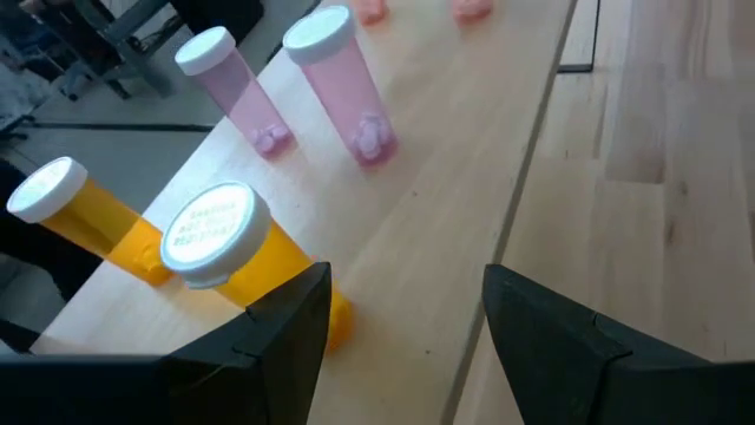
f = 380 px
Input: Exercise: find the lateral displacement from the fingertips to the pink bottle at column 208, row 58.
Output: 86 millimeters left
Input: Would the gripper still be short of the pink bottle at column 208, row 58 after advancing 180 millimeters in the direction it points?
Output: no
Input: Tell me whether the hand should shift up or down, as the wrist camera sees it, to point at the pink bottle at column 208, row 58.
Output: up
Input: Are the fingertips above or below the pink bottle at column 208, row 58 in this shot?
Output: below
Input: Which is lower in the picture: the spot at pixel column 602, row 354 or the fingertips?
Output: the spot at pixel column 602, row 354
